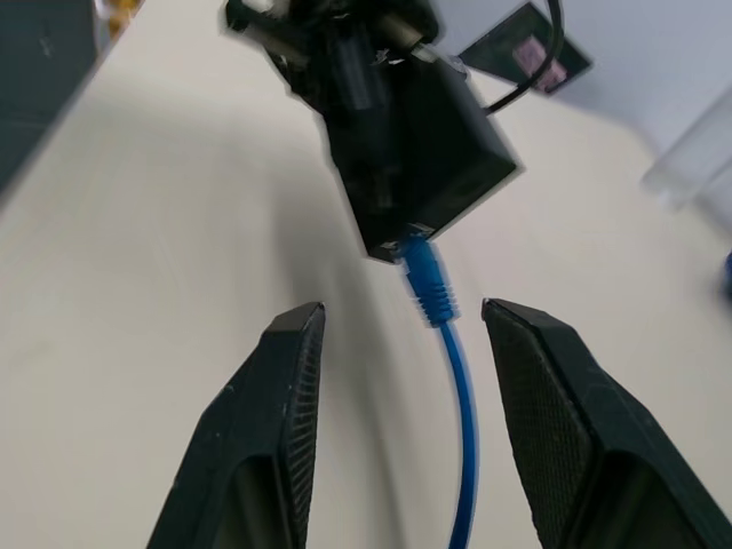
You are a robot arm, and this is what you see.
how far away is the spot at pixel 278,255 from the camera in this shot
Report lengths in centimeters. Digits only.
28.3
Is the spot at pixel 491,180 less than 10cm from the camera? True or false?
False.
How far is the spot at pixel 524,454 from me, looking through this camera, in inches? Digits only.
3.1
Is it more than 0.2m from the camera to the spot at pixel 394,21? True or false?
False.
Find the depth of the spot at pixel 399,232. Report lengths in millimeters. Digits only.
172
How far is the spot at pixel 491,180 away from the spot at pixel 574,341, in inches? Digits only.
3.7
